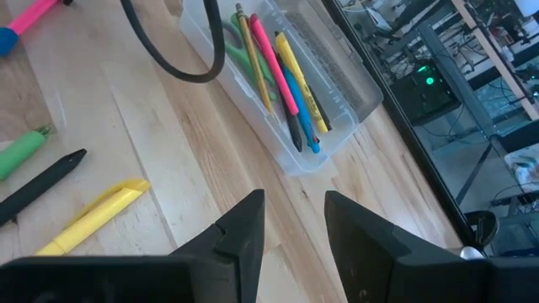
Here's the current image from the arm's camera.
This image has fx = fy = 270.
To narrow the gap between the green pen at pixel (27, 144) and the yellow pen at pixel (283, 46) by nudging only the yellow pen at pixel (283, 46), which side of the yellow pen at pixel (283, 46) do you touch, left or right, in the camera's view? right
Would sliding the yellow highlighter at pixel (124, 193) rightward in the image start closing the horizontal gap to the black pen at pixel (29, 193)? no
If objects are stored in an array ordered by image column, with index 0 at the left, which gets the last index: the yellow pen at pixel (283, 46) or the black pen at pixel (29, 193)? the yellow pen
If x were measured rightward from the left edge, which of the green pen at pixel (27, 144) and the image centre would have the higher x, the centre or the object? the centre
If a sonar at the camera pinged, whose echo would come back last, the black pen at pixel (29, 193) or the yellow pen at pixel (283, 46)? the yellow pen
